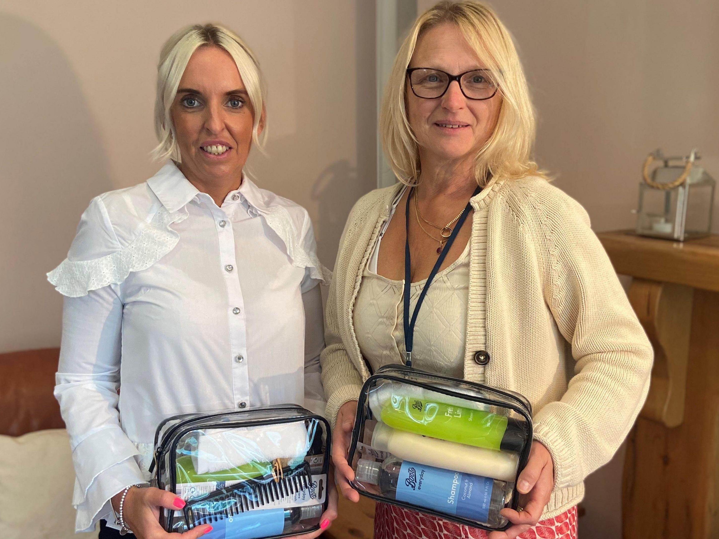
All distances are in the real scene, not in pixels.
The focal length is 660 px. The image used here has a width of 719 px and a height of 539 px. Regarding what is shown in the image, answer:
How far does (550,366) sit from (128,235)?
0.76 meters

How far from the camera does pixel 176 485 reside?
3.12 feet

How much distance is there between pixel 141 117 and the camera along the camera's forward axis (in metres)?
2.14

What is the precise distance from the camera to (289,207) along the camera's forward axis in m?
1.35

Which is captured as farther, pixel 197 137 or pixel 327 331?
pixel 327 331

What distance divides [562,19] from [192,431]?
1706mm

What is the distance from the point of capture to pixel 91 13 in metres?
2.03

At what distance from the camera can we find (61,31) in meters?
1.99

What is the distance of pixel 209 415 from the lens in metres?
1.00

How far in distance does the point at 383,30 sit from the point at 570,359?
168 cm

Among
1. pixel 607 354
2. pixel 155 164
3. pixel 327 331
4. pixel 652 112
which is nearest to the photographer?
pixel 607 354

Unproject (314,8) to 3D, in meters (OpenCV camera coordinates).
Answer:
(-0.17, -0.97, 2.46)

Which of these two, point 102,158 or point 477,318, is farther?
point 102,158

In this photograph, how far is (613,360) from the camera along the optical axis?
3.33ft

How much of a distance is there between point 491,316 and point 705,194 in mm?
937

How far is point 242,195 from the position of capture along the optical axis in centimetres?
127

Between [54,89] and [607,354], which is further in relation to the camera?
[54,89]

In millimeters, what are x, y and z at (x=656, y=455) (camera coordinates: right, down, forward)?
(809, 505, 1788)

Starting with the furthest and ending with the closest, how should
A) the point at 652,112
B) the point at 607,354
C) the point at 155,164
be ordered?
the point at 155,164, the point at 652,112, the point at 607,354

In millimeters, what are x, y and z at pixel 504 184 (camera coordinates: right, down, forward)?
(255, -149, 1157)

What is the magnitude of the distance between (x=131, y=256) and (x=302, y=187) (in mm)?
1414

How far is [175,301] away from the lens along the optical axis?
45.6 inches

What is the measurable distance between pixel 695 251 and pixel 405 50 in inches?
31.4
